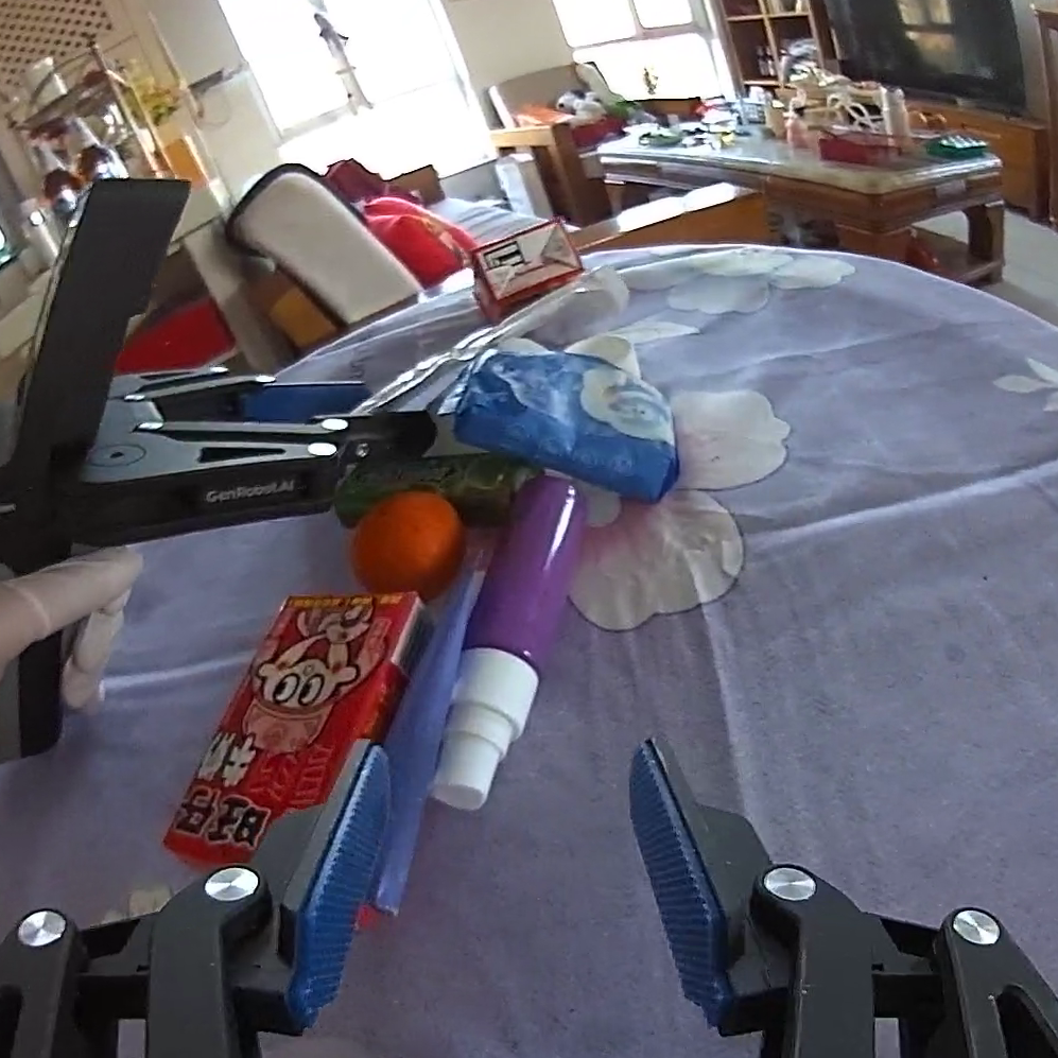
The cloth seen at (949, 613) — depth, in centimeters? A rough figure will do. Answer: around 15 cm
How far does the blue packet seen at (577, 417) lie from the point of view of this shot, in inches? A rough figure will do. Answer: around 8 in
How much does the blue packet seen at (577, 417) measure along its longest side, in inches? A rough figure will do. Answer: around 3 in
